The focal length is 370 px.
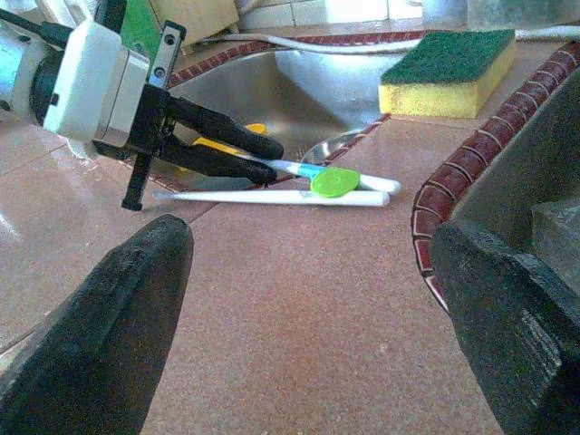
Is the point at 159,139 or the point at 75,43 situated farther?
the point at 159,139

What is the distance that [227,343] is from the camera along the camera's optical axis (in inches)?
5.49

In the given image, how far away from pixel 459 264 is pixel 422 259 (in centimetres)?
6.6

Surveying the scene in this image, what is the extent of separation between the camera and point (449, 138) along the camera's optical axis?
0.700 ft

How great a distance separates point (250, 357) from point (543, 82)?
0.26 meters

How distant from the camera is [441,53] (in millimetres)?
260

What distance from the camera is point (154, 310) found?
0.240 feet

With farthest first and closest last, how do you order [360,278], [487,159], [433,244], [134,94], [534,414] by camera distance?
1. [487,159]
2. [134,94]
3. [360,278]
4. [433,244]
5. [534,414]

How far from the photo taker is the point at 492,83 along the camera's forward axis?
239 mm

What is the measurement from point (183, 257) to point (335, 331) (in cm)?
6.7

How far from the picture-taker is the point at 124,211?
250mm

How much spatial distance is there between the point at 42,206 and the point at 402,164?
0.28 meters

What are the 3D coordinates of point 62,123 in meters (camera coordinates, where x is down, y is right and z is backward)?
(-0.038, -0.098, -0.157)

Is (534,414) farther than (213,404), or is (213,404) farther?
(213,404)

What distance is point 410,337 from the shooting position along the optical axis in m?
0.12

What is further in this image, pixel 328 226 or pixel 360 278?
pixel 328 226

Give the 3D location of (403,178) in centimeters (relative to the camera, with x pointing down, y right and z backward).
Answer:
(-1.8, 6.1, -19.2)

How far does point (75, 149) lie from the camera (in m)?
0.20

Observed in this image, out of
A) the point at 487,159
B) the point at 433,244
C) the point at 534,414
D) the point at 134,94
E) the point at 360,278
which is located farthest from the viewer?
the point at 487,159

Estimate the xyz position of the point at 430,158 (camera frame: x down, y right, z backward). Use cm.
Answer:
(-3.0, 7.9, -20.2)

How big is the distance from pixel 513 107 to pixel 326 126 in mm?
357

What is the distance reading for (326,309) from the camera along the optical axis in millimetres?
140

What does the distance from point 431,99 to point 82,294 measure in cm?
23.2
